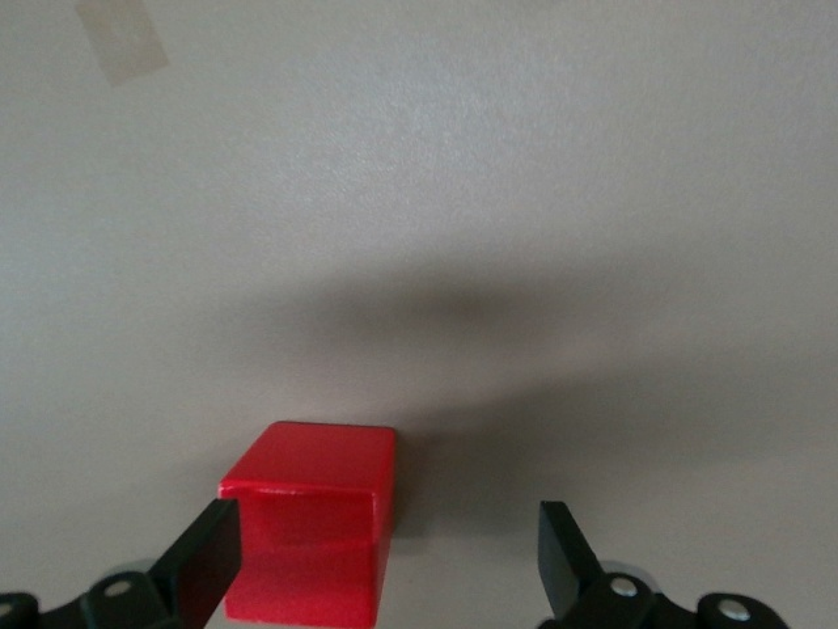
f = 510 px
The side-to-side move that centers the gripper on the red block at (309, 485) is 2.4 cm to the left.
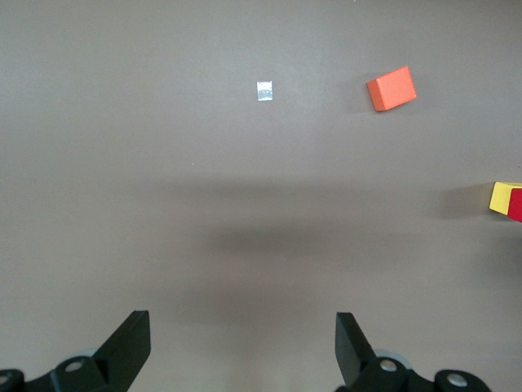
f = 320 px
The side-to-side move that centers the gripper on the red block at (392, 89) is 20.3 cm to the right.
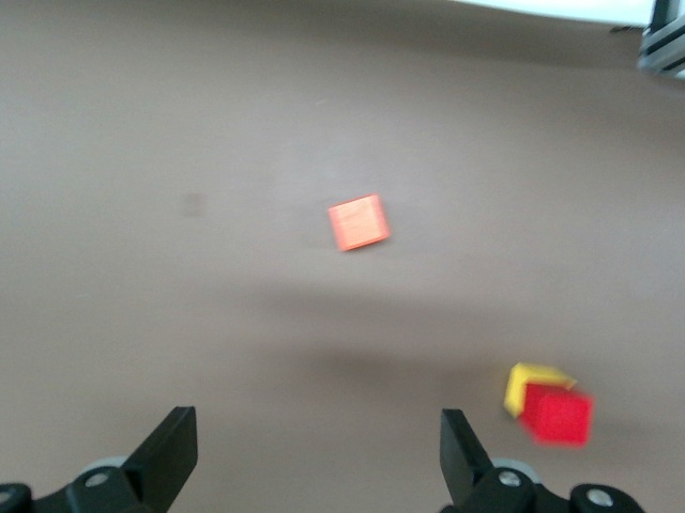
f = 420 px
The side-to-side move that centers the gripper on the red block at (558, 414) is 21.7 cm to the right.
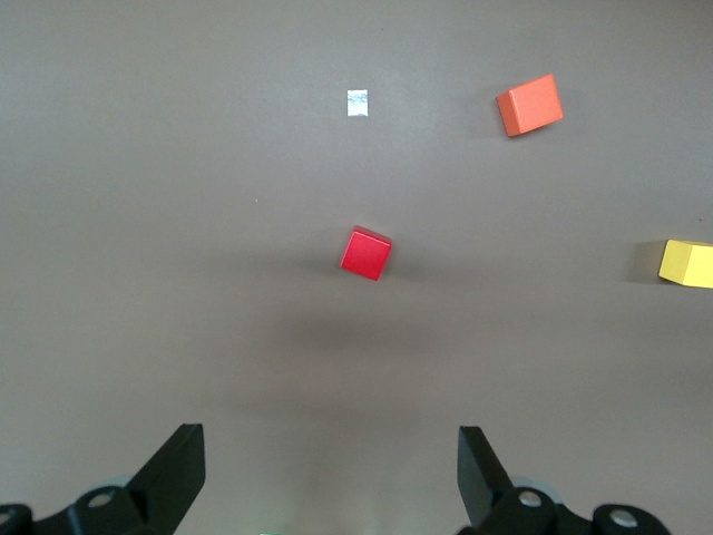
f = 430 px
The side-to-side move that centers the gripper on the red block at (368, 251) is 1.9 cm to the right.
